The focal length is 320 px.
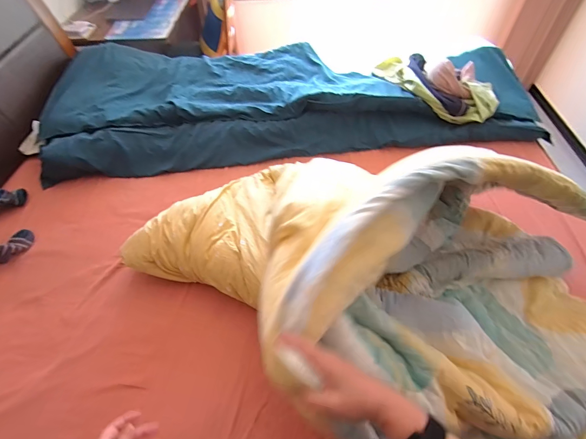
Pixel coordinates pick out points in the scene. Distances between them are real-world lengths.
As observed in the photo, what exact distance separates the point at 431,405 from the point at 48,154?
134.9 centimetres

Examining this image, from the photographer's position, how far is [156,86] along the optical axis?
1386mm

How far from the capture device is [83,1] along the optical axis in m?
1.849

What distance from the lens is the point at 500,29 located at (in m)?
2.125

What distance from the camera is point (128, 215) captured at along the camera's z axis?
41.69 inches

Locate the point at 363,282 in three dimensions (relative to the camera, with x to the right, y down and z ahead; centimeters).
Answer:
(10.6, 9.5, 49.0)

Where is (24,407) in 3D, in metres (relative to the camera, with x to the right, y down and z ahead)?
(-0.593, 0.417, 0.719)

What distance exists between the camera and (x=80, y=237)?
39.90 inches

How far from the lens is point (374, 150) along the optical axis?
1203 millimetres

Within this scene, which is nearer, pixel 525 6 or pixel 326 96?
pixel 326 96

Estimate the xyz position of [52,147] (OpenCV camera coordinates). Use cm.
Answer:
(-84.1, -25.3, 113.8)

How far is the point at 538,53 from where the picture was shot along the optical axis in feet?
7.150

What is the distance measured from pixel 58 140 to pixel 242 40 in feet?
4.994

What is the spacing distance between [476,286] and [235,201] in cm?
67.0

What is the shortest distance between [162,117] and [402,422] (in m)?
1.225

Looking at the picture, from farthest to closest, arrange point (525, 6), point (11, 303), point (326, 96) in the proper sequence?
point (525, 6) → point (326, 96) → point (11, 303)

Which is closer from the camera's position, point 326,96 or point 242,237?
point 242,237

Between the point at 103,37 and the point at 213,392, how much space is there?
171.8cm

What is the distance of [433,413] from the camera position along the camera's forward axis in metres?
0.504

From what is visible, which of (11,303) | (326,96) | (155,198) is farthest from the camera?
(326,96)

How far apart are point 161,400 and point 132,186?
703 millimetres

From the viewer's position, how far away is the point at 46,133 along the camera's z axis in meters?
1.230
